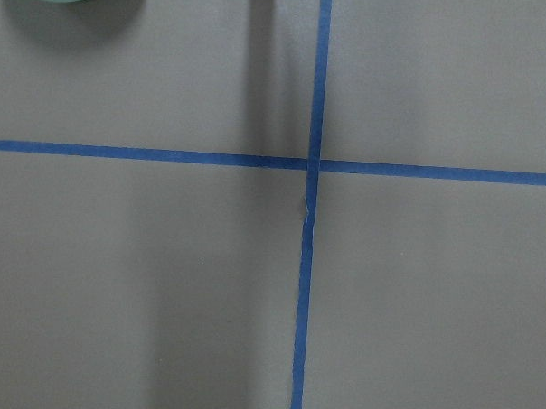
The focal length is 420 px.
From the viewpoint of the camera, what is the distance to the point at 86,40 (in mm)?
373

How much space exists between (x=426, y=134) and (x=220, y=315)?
0.763 ft

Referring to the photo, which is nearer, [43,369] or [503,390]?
[503,390]

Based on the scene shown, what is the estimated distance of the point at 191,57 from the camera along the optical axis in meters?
0.37

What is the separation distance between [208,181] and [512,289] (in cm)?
26.9

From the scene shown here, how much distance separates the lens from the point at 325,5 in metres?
0.36

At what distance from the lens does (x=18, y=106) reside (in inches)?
14.75

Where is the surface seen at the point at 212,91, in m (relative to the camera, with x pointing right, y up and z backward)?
(-0.052, 0.099, -0.365)

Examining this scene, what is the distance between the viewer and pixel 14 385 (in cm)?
36.5

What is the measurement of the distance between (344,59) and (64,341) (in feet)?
1.14

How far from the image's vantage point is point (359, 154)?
356 millimetres

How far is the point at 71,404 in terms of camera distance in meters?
0.36

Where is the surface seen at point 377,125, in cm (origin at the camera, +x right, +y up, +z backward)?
(8.9, 6.8, -35.6)

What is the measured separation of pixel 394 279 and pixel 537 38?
0.773 ft

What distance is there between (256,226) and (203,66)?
0.15m

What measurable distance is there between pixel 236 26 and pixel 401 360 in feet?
1.04

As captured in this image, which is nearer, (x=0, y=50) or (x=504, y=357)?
(x=504, y=357)

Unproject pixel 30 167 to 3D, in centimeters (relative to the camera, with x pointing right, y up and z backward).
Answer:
(-21.7, 3.3, -37.2)

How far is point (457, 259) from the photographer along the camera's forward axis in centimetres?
34.8

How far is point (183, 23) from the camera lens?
0.37 m
